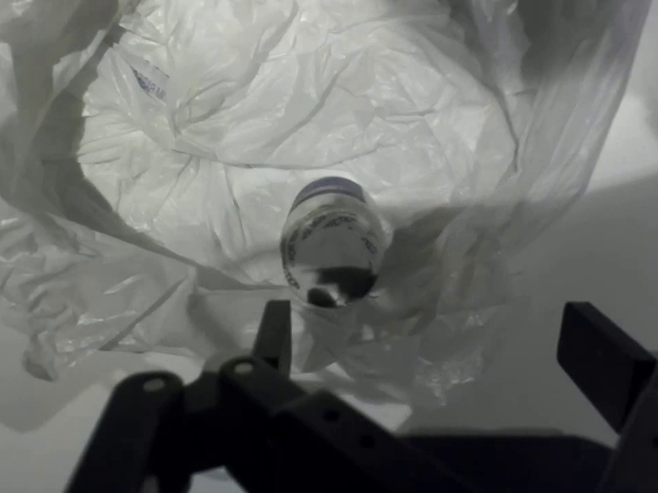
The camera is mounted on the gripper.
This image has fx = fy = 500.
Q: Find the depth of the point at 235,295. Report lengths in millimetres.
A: About 264 millimetres from the camera.
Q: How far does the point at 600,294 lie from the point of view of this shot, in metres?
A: It's 0.289 metres away.
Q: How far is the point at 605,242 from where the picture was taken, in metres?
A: It's roughly 0.278 metres from the lens.
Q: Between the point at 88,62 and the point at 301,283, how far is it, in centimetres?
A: roughly 15.1 centimetres
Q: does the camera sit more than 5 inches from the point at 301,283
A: yes
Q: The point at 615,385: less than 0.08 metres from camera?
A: no
